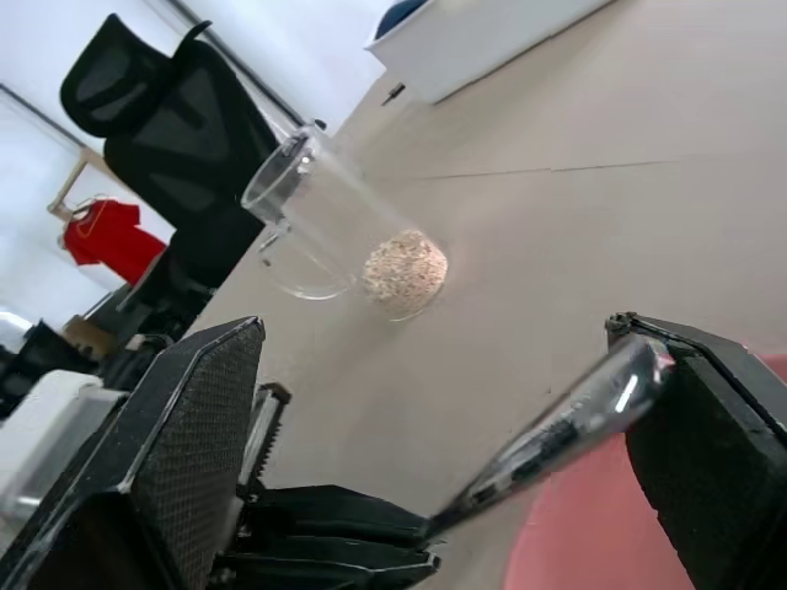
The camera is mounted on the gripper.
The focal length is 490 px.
- How wide must the gripper open to fit around the oatmeal? I need it in centimetres. Digits only.
= 5.1
- What is the distance between the camera and the spoon? I need it in centimetres. Digits only.
= 7.8
